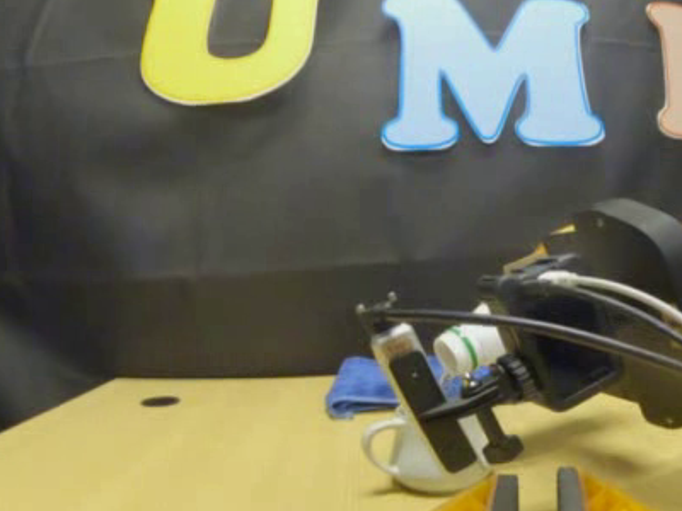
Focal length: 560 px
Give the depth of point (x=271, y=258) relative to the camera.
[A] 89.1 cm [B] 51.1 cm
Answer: [A] 89.1 cm
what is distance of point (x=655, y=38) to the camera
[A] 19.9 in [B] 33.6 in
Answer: [B] 33.6 in
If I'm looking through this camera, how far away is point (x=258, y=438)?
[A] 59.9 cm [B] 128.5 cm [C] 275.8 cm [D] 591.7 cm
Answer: [A] 59.9 cm
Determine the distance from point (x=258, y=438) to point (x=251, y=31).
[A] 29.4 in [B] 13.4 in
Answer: [A] 29.4 in
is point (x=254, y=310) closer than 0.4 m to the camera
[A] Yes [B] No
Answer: [B] No
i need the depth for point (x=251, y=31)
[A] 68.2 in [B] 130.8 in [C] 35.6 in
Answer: [C] 35.6 in
